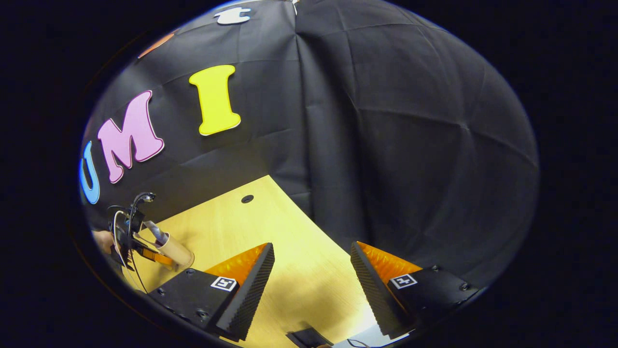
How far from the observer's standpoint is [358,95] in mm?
397

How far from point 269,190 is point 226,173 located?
8.30 inches

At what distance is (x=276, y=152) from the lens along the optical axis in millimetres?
676

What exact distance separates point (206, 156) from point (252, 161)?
20.5 centimetres

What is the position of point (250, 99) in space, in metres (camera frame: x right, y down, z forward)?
(-0.225, -0.340, 0.491)

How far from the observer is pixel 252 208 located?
1.630 ft

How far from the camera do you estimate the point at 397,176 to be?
0.411 metres

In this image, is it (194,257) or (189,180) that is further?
(189,180)

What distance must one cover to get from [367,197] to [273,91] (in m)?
0.606

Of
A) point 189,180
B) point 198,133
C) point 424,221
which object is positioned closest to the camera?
point 424,221

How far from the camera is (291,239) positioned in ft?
1.135

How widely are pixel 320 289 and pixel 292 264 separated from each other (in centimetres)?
8.9

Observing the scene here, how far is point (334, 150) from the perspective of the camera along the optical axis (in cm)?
57.4

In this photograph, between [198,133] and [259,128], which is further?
[259,128]

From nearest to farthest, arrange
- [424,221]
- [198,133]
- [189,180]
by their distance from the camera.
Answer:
1. [424,221]
2. [198,133]
3. [189,180]

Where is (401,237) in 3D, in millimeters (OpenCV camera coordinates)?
(342, 248, 467)

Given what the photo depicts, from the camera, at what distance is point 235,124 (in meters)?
0.513

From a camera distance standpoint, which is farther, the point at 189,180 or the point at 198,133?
the point at 189,180

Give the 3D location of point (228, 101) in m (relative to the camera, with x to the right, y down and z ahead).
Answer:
(-0.297, -0.318, 0.446)

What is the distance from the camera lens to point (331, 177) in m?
0.630

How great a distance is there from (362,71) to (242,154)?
1.841ft

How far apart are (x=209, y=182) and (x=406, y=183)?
2.391 feet

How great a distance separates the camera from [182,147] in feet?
1.399
